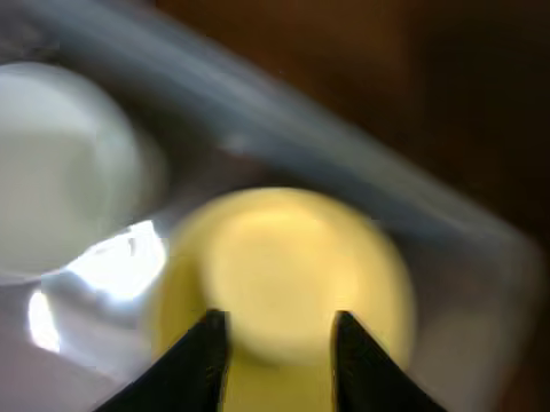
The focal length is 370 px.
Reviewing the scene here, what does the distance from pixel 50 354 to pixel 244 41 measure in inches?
8.76

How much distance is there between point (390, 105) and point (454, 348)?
16.3 cm

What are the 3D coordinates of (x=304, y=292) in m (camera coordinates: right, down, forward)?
(0.017, 0.050, 0.217)

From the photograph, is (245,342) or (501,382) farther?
(501,382)

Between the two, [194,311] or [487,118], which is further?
[487,118]

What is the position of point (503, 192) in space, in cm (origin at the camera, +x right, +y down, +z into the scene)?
(14.8, -0.9, 23.9)

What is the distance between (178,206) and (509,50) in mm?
231

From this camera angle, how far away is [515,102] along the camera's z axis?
0.778 feet

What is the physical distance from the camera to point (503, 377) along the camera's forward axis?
9.65 inches

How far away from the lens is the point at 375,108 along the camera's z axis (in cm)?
23.1

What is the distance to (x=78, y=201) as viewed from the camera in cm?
13.5

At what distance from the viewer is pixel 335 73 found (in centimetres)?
22.9

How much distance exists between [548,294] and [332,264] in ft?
0.502

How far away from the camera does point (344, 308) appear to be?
215mm

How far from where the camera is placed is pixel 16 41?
0.216 metres

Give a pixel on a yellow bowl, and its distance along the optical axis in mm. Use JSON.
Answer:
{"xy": [291, 275], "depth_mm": 217}

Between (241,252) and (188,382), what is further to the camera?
(241,252)

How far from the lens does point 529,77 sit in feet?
0.777
